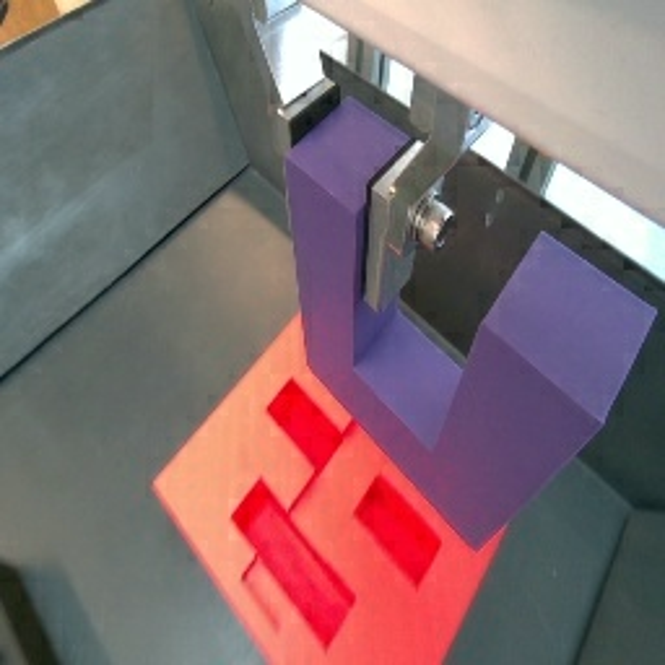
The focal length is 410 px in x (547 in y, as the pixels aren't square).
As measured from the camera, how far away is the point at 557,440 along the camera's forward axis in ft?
0.333

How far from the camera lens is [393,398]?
16.8cm

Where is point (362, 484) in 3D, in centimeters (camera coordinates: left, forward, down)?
(-3.1, 33.9, 9.6)

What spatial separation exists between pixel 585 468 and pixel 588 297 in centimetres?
35.9

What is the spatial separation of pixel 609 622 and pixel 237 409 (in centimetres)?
33.2

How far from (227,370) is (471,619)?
0.290m

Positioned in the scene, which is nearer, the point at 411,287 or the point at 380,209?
the point at 380,209

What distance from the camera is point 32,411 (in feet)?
1.362

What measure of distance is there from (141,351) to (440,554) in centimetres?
34.0

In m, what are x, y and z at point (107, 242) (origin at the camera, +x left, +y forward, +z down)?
(0.258, 0.478, -0.080)

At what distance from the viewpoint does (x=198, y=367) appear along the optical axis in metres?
0.437

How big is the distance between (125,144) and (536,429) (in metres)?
0.521

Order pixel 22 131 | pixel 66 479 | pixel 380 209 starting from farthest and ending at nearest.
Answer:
pixel 22 131 → pixel 66 479 → pixel 380 209

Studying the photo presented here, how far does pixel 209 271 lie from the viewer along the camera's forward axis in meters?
0.492

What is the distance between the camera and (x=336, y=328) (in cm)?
16.3

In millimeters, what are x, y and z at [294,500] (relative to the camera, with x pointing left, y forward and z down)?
(24, 327, 102)

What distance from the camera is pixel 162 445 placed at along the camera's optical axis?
1.314 feet

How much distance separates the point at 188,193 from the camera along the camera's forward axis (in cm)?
52.6

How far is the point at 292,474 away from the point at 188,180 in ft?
1.115

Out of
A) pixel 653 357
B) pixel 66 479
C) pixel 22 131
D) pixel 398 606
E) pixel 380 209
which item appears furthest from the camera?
pixel 22 131

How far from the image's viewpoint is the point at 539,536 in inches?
14.33

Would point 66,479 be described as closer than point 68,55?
Yes

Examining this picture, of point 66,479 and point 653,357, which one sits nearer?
point 653,357
